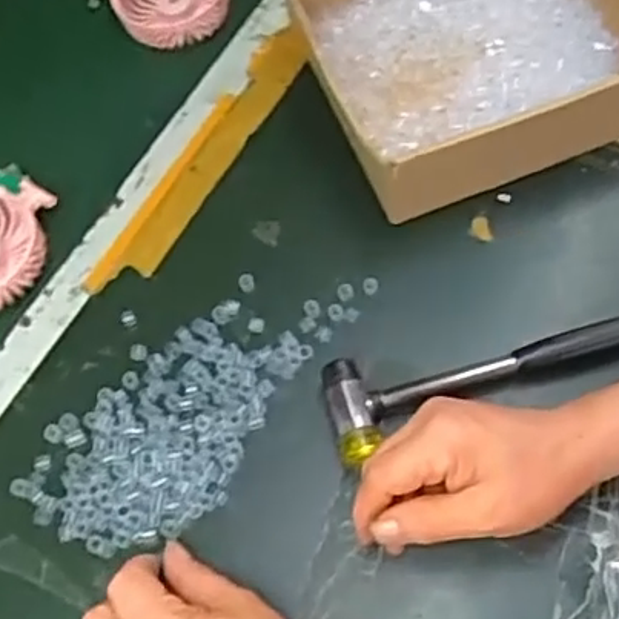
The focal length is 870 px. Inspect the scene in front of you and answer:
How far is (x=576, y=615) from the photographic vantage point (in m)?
0.450

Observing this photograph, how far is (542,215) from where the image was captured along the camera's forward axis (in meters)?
0.569

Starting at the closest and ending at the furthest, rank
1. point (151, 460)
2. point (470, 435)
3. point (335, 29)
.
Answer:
point (470, 435), point (151, 460), point (335, 29)

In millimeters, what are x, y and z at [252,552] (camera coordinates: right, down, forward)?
(-31, 134, 489)

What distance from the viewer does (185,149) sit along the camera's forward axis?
61.9 centimetres

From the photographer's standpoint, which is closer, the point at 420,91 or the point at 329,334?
the point at 329,334

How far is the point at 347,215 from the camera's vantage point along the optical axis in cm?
58.4

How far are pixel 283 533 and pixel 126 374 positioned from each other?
0.136 metres

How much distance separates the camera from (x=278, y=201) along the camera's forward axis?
59.4cm

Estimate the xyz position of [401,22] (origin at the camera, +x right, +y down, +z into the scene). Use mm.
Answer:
(67, -208, 625)

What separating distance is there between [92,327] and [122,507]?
0.123m

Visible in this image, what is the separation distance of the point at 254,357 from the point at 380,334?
7.9cm

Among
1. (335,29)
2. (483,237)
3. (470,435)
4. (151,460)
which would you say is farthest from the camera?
(335,29)

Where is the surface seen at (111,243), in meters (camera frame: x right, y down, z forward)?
(-0.133, -0.045, 0.601)

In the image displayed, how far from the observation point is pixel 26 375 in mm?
565

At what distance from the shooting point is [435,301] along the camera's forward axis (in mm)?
548

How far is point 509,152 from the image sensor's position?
1.784 feet

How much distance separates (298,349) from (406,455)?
0.126 meters

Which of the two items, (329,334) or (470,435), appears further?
(329,334)

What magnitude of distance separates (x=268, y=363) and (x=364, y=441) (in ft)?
0.279

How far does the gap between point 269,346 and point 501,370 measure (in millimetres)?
142

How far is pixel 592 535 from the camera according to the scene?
0.466 m
